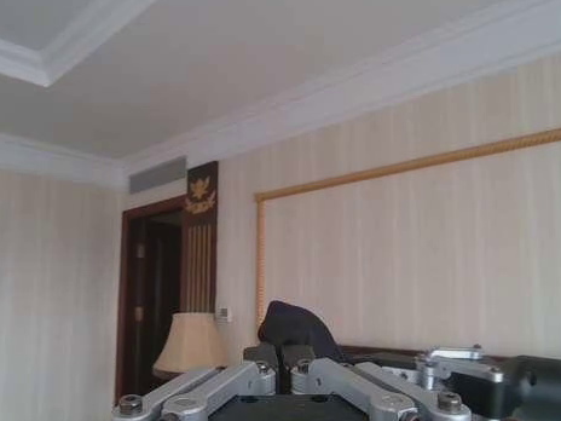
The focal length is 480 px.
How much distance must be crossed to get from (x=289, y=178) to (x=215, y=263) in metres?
0.718

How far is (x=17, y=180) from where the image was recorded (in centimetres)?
316.4

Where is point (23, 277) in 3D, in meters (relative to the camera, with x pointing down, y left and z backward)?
(0.455, 1.749, -3.101)

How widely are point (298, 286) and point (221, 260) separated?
0.609 m

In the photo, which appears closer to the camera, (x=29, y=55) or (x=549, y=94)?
(x=549, y=94)

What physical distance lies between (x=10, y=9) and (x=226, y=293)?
1745 mm

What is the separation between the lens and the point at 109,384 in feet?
11.274

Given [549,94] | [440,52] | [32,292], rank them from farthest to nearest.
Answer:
[32,292] > [440,52] > [549,94]

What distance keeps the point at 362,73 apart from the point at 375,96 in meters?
0.144

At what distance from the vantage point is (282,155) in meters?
2.620

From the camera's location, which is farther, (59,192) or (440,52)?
(59,192)

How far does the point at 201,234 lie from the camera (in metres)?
2.951

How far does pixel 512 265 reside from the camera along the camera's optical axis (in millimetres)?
1763

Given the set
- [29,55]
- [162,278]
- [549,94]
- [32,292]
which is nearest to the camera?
[549,94]

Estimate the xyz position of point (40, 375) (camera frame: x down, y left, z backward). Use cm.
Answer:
(113.1, 164.5, -308.2)

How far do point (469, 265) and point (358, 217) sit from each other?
21.67 inches

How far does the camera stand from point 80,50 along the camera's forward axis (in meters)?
2.163

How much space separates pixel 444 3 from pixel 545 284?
3.600ft

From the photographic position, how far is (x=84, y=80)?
241.0 centimetres

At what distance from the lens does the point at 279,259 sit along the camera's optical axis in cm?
251.4

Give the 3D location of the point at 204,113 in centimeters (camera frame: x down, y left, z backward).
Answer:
(-57.8, 45.4, -287.2)

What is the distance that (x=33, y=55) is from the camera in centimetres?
234.3

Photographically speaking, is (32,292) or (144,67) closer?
(144,67)
